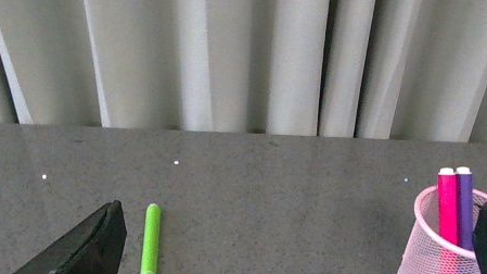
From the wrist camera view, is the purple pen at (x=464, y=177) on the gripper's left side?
No.
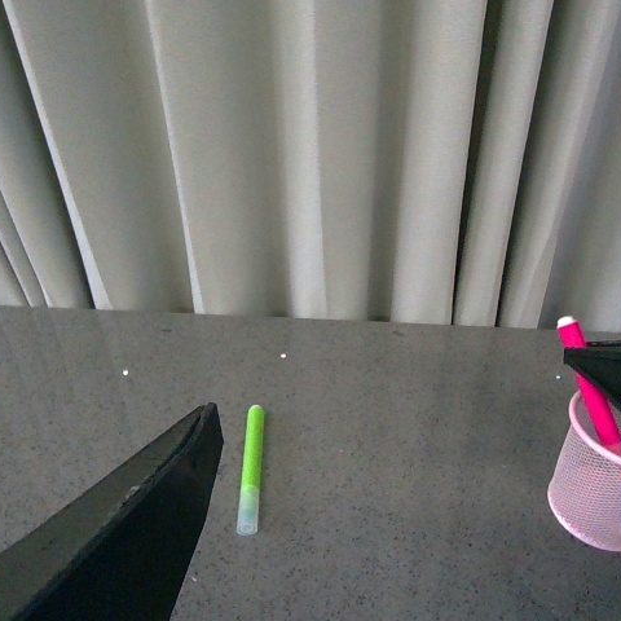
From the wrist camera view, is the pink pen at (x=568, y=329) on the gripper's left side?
No.
